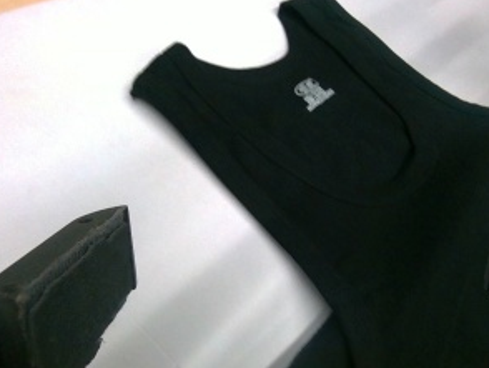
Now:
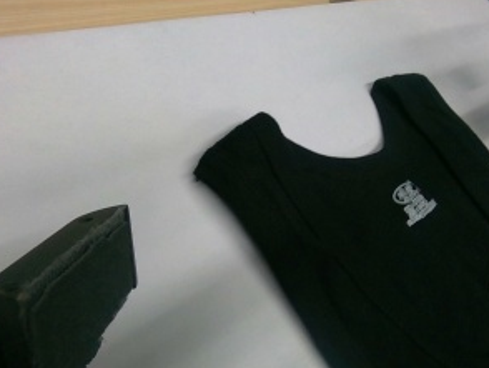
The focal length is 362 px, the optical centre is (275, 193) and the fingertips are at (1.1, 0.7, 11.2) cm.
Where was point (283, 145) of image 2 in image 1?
[197, 67]
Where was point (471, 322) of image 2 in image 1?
[360, 170]
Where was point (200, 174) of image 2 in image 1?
[135, 93]
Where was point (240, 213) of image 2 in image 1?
[168, 115]
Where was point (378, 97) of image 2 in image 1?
[284, 17]
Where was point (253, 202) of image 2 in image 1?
[177, 107]
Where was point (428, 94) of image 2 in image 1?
[328, 6]
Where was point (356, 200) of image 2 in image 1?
[262, 97]
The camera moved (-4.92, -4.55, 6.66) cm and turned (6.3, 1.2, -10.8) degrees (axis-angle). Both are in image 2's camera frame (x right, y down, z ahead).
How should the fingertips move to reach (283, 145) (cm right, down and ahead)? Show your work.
Match in image 1: (197, 67)
Lens distortion: small
With the camera's turn undone = (197, 67) rotated by (-6.3, -1.2, 10.8) degrees = (212, 97)
Parallax in x = 212 - 283 = -71 px
Pixels from centre = 212 - 275 = -63 px
Depth = (focal length * move right - pixels from centre * move ahead) / parallax = (362 * (-4.92) - (-63) * 6.66) / (-71) = (-1781.04 - (-419.58)) / (-71) = -1361.46 / (-71) = 19.2 cm
Right of the camera = (x - centre x) * depth / focal length = (283 - 275) * 19.2 / 362 = 0.4 cm
Down from the camera = (y - centre y) * depth / focal length = (145 - 193) * 19.2 / 362 = -2.5 cm
Offset = (right, down, depth) - fingertips = (0.4, -2.5, 19.2) - (1.1, 0.7, 11.2) = (-0.7, -3.2, 8.0) cm
If I closed now, would that point be between the fingertips? no
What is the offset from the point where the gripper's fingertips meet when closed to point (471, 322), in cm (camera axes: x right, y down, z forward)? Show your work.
Match in image 1: (360, 170)
Lens distortion: small
With the camera's turn undone = (360, 170) rotated by (-6.3, -1.2, 10.8) degrees = (351, 225)
Parallax in x = 351 - 471 = -120 px
Pixels from centre = 351 - 275 = 76 px
Depth = (focal length * move right - pixels from centre * move ahead) / parallax = (362 * (-4.92) - 76 * 6.66) / (-120) = (-1781.04 - 506.16) / (-120) = -2287.2 / (-120) = 19.1 cm
Right of the camera = (x - centre x) * depth / focal length = (471 - 275) * 19.1 / 362 = 10.3 cm
Down from the camera = (y - centre y) * depth / focal length = (322 - 193) * 19.1 / 362 = 6.8 cm
Offset = (right, down, depth) - fingertips = (10.3, 6.8, 19.1) - (1.1, 0.7, 11.2) = (9.2, 6.1, 7.9) cm
If I closed now, would that point be between the fingertips? no
